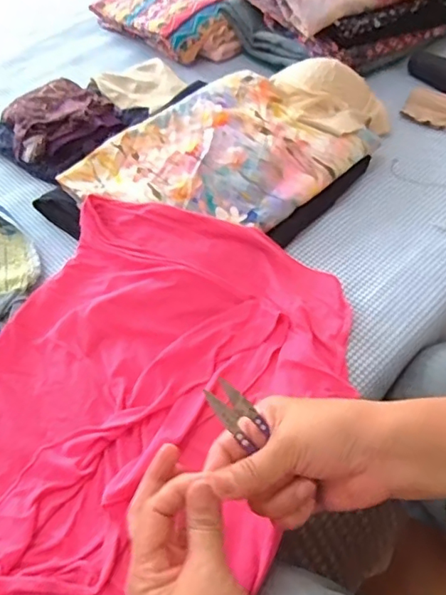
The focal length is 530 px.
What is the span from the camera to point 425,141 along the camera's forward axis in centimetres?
67.5

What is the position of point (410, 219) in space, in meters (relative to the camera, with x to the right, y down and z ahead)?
(0.209, -0.087, 0.591)

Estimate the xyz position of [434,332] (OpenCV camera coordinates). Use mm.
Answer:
(210, 35, 523)

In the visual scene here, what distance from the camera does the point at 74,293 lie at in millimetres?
530

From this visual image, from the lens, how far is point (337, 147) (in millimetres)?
605

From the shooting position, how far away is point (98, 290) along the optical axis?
0.53 m

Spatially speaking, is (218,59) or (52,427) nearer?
(52,427)

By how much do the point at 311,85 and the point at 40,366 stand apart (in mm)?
448

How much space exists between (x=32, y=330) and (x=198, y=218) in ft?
0.63

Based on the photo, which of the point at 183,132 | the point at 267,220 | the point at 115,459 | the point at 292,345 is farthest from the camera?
the point at 183,132

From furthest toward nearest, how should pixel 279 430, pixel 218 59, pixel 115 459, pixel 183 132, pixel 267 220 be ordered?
1. pixel 218 59
2. pixel 183 132
3. pixel 267 220
4. pixel 115 459
5. pixel 279 430

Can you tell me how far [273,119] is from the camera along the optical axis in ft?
2.04

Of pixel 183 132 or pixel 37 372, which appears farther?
pixel 183 132

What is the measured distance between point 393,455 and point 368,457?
0.050 feet

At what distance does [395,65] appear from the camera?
774 millimetres

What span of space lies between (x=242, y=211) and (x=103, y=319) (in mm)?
187

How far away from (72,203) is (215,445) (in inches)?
14.13

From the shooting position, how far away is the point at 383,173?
2.108 ft

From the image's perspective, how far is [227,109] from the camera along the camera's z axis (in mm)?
635

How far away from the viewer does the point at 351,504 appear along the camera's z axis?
12.82 inches

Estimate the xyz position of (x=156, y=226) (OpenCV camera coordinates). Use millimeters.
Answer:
(-66, -70, 536)

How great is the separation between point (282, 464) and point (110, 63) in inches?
29.84

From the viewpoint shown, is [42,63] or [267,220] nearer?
[267,220]
